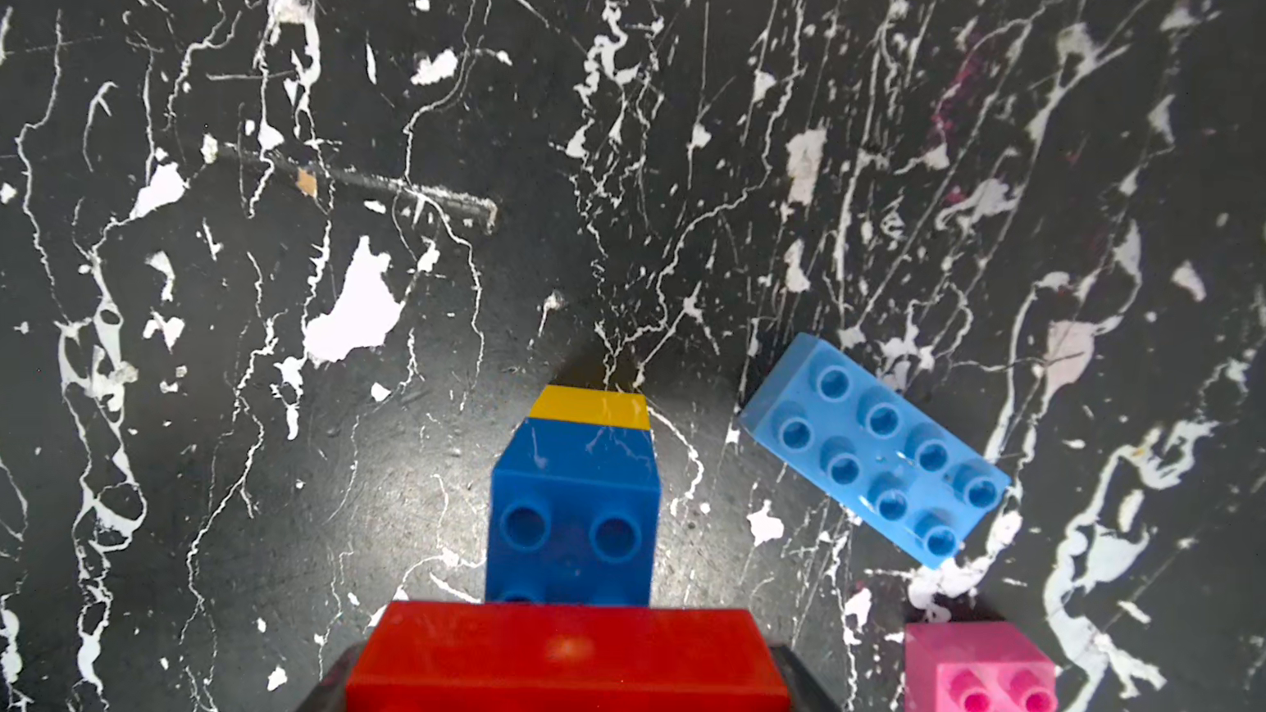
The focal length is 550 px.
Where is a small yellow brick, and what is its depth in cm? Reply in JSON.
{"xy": [588, 405], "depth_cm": 15.5}
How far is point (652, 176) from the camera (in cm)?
16.5
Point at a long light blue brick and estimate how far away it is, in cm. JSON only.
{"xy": [875, 456], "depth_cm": 15.2}
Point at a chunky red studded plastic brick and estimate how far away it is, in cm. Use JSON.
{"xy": [567, 661], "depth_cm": 8.2}
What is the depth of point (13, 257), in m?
0.187
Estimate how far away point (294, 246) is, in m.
0.177
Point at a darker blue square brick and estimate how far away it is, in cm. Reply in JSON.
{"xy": [571, 506], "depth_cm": 10.4}
